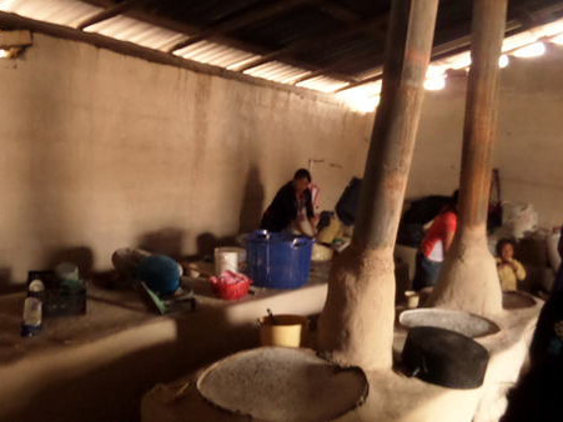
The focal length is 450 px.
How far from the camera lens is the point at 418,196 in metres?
7.01

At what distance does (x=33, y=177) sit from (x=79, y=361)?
1.91 meters

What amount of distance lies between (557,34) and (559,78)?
0.56 metres

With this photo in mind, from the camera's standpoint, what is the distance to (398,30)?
86.5 inches

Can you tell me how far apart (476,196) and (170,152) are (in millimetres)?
2885

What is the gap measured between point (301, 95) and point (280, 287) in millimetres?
3459

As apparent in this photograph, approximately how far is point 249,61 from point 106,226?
2334 millimetres

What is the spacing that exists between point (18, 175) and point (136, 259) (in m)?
1.15

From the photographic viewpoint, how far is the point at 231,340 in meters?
3.01

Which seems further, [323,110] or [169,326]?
[323,110]

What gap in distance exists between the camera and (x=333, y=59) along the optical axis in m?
5.30

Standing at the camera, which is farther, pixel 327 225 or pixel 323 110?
pixel 323 110

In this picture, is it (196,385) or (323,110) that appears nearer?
(196,385)

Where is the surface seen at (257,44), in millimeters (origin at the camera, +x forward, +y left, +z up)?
(4581, 242, 1693)

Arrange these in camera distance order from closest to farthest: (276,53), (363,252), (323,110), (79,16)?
(363,252) < (79,16) < (276,53) < (323,110)

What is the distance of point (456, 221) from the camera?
357cm

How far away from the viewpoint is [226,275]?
10.2ft

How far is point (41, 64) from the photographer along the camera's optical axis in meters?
3.50

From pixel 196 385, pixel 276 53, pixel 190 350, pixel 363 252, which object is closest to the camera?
pixel 196 385

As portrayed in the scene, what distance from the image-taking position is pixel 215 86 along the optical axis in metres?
4.92

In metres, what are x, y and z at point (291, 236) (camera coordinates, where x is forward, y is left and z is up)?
(3.77, -0.08, -0.21)

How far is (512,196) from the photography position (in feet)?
20.3

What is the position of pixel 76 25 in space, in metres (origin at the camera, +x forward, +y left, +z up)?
(3.63, 1.67, 1.51)
